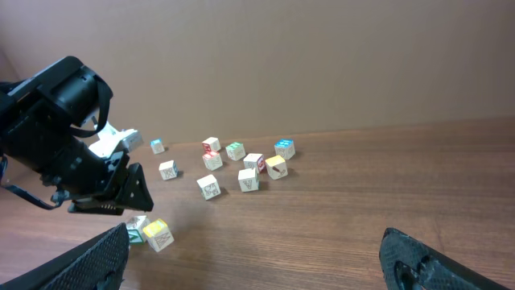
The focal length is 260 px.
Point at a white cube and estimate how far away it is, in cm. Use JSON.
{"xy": [208, 184], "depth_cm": 45.7}
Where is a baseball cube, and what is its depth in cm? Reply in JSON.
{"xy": [276, 163], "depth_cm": 47.3}
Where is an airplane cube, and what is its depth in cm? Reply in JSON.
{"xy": [247, 176], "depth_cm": 45.4}
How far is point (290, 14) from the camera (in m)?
0.52
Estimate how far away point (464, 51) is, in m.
0.47
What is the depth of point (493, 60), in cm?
45.8
